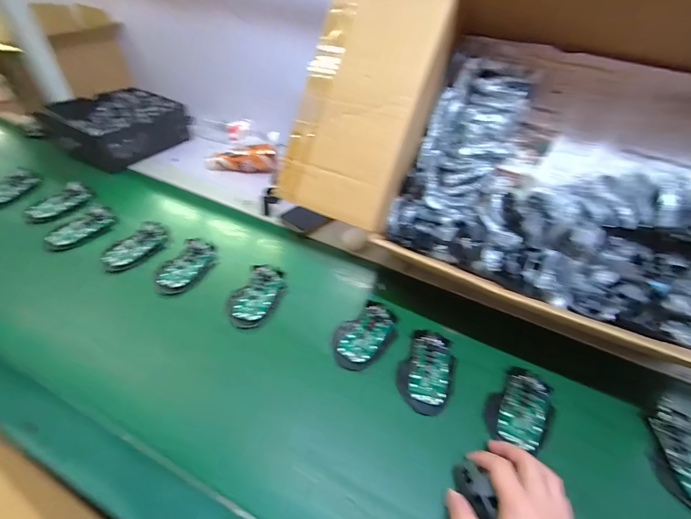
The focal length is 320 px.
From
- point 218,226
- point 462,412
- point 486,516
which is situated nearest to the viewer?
point 486,516

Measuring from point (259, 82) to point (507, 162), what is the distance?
2.351 feet

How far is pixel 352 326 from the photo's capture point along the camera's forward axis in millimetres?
480

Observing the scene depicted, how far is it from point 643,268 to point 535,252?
0.177 metres

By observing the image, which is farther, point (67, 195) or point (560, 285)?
point (67, 195)

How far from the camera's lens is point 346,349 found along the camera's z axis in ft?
1.491

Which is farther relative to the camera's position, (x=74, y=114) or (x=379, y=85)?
(x=74, y=114)

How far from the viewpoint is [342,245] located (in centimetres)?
60.9

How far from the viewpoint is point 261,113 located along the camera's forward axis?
95.2 centimetres

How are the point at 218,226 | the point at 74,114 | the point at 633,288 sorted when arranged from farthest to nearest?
the point at 74,114
the point at 218,226
the point at 633,288

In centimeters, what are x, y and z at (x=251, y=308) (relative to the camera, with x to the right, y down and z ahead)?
(-14.0, 7.4, 48.6)

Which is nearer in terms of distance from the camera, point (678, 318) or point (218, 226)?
point (678, 318)

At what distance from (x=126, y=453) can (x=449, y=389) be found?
38.8 cm

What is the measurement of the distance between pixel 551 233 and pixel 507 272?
79 millimetres

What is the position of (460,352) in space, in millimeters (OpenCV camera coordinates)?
(165, 133, 466)

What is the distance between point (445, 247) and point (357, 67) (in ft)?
0.972

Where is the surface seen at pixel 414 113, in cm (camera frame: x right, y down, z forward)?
(9.2, -19.3, 43.0)

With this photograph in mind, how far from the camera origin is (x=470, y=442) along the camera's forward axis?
0.381m

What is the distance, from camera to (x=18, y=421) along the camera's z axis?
0.356 m

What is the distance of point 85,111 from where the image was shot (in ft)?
2.465

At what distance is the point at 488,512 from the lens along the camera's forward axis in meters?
0.321

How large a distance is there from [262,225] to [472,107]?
415 millimetres

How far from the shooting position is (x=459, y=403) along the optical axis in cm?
41.7
